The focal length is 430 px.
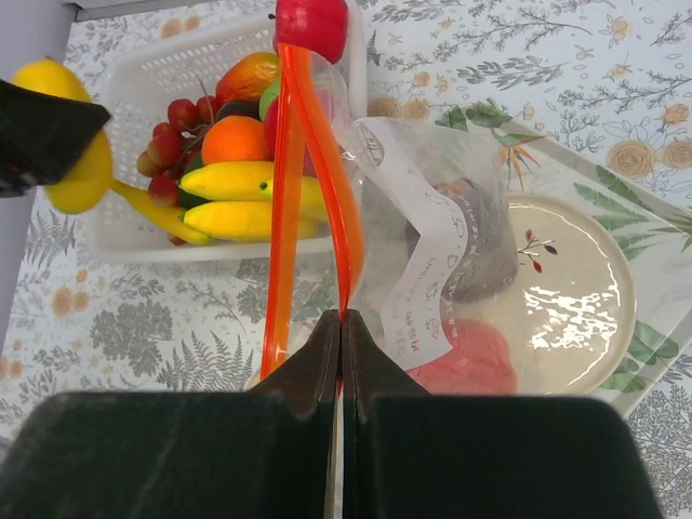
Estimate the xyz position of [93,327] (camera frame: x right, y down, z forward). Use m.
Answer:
(-0.375, 0.093, 0.625)

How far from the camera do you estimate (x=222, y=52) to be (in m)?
0.50

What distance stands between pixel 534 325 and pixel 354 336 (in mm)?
335

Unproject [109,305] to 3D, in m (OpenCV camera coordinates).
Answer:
(-0.347, 0.060, 0.618)

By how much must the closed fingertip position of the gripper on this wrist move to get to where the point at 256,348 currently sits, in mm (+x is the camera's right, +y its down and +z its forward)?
(-108, 84, 370)

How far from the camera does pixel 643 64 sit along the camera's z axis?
0.41 m

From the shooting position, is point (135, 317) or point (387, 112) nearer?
point (387, 112)

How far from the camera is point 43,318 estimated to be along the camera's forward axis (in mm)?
666

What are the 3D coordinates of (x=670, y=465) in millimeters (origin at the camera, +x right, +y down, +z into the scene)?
(279, 173, 362)

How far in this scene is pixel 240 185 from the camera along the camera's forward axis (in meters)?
0.36

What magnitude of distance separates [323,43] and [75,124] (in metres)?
0.22

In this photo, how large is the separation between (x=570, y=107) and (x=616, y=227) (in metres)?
0.13

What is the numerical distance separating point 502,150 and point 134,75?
458 mm

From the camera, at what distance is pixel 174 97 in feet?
1.87

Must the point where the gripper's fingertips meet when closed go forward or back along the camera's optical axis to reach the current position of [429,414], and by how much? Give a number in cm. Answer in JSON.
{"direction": "back", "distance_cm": 11.6}

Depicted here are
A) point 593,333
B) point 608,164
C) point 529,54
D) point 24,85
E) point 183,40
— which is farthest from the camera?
point 183,40

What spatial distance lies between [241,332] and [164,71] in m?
0.34

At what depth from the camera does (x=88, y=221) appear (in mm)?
506

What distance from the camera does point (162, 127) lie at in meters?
0.51

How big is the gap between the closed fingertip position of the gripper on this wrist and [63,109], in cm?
29.3

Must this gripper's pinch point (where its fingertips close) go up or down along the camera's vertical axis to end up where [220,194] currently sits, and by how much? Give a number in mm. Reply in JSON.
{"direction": "up", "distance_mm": 78}

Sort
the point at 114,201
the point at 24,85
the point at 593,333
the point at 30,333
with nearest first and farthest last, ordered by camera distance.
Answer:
the point at 24,85, the point at 593,333, the point at 114,201, the point at 30,333

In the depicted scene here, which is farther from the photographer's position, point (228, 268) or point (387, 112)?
point (228, 268)

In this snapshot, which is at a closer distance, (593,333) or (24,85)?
(24,85)

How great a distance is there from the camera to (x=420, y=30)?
0.50 metres

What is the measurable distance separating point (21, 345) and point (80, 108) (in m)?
0.54

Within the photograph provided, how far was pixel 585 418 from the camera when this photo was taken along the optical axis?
0.03 m
